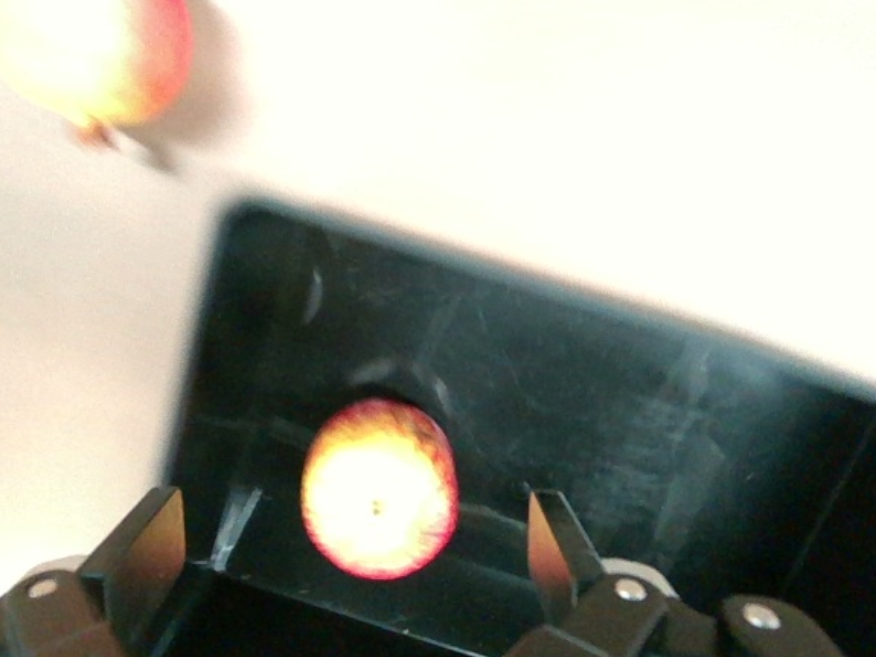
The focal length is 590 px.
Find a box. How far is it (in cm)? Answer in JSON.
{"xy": [633, 415], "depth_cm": 30.1}
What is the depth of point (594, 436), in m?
0.305
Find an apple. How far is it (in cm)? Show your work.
Location: (377, 490)
Opposite edges: (300, 489), (457, 489)
Apparent span = 457 - 300 = 157 px
Real span ≈ 7.0 cm
Depth = focal length × real span / apparent span = 590 × 7.0 / 157 = 26.3 cm
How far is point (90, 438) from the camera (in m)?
0.334
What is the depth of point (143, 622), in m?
0.130
